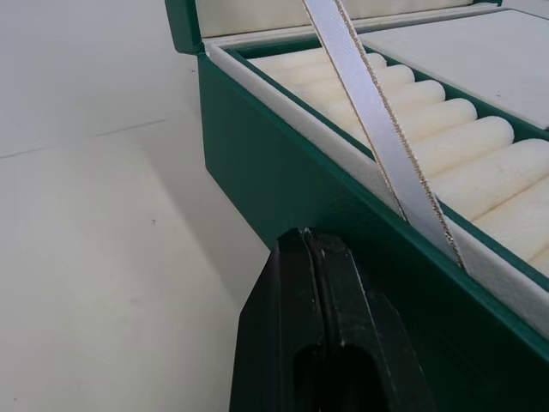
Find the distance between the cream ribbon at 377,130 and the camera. The cream ribbon at 377,130 sits about 7.4 cm away.
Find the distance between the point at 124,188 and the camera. The point at 124,188 sits about 16.3 cm away.
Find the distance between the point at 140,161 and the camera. The point at 140,161 sits about 17.9 cm away.
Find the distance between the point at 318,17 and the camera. The point at 318,17 sits about 7.7 cm away.
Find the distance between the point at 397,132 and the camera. The point at 397,132 sits about 7.1 cm away.
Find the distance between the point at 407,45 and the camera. The point at 407,45 sits about 15.5 cm away.
